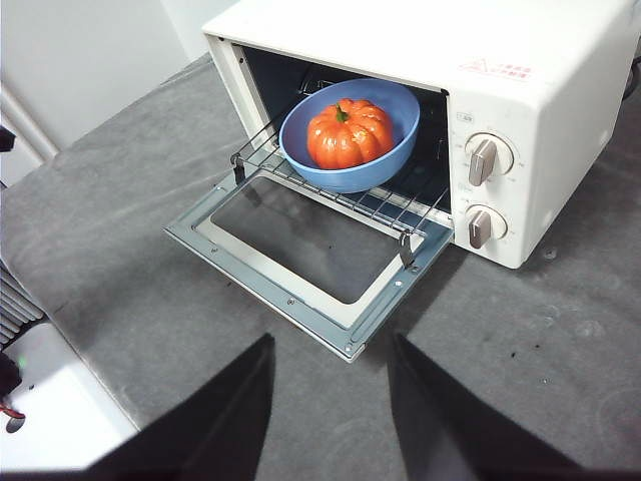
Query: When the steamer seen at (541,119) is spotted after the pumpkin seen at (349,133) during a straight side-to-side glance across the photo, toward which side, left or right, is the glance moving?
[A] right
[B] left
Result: A
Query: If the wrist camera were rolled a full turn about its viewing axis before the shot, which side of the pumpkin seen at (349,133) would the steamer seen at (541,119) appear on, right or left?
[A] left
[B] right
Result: B
